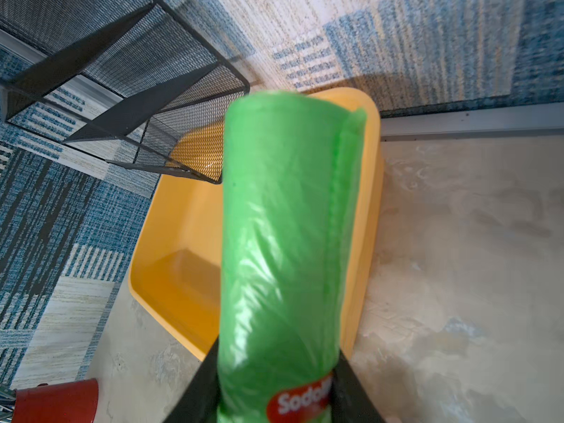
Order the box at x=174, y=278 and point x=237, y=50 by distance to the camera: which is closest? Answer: point x=237, y=50
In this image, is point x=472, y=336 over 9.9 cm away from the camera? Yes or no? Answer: yes
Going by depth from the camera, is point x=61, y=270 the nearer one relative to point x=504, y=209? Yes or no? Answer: no
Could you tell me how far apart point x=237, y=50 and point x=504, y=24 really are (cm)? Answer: 23.9
